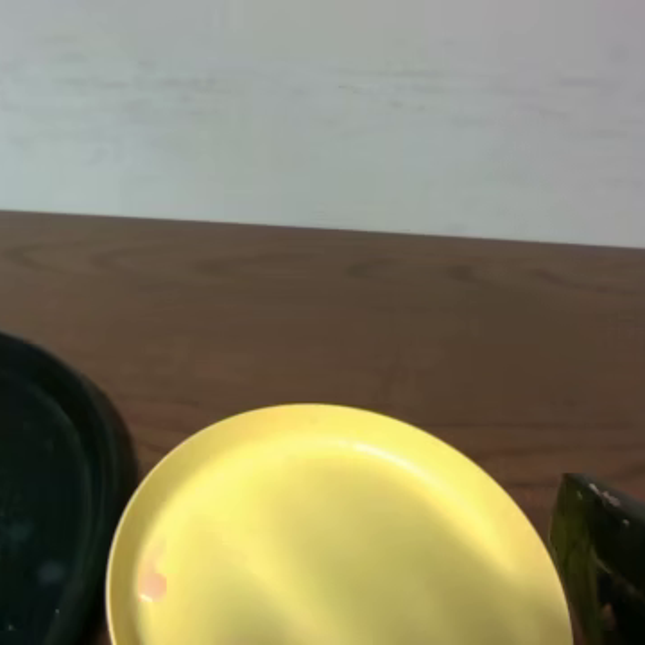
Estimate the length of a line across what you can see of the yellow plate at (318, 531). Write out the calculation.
True span: about 18.1 cm
Edges: (120, 524), (529, 524)
Span in pixels = 529 - 120 = 409 px
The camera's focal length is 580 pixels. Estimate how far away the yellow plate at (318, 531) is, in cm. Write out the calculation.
Distance = focal length * true span / span in pixels = 580 * 18.1 / 409 = 25.7 cm
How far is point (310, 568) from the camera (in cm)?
26.0
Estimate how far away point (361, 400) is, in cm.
37.2
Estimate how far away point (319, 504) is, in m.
0.29
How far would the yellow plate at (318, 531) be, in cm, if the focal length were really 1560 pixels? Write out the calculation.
Distance = focal length * true span / span in pixels = 1560 * 18.1 / 409 = 69.0 cm
